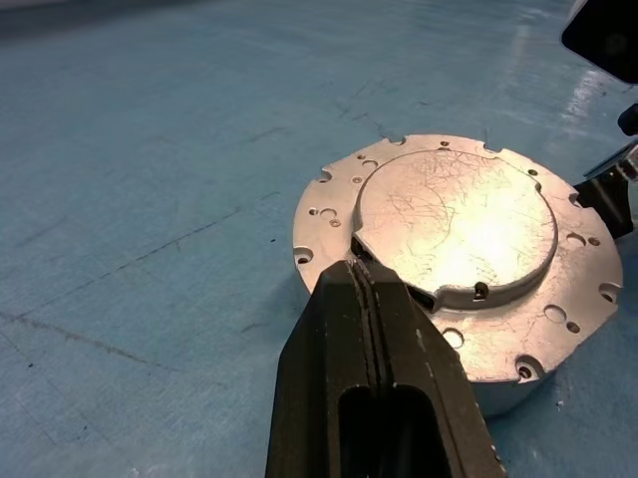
Along the camera's viewing axis, the spot at (567, 192) is 0.133 m out.
The estimated depth of the spot at (369, 123) from the camera is 0.249 m.
Measured from the camera, the closer of the spot at (599, 169) and the spot at (569, 392) is the spot at (569, 392).
The spot at (26, 367) appears at a camera distance of 0.121 m.
From the lens, the spot at (269, 341) is about 0.131 m away.
Seen from the camera, the spot at (478, 199) lies at a depth of 0.122 m.
